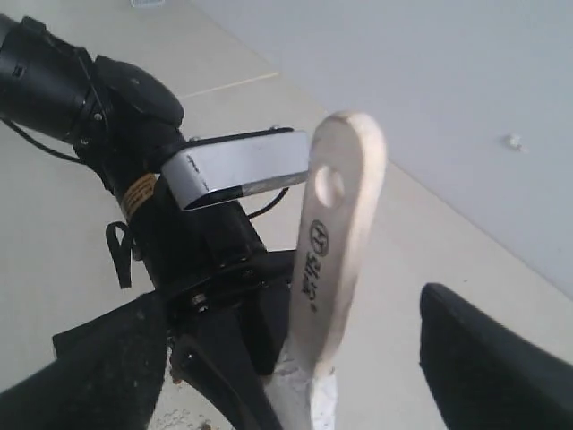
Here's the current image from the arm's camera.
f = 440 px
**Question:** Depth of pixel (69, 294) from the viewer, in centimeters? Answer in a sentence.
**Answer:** In camera coordinates, pixel (69, 294) has a depth of 47.8 centimeters.

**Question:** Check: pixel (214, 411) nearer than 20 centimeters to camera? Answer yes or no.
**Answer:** No.

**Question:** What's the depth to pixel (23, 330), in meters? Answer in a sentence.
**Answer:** Seen from the camera, pixel (23, 330) lies at a depth of 0.447 meters.

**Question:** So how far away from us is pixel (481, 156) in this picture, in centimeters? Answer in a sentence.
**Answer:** The camera is separated from pixel (481, 156) by 50.1 centimeters.

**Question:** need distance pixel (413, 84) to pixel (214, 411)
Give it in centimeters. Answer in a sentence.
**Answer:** Pixel (214, 411) lies at a distance from pixel (413, 84) of about 43.3 centimeters.

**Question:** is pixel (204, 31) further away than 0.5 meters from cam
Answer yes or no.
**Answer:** Yes.

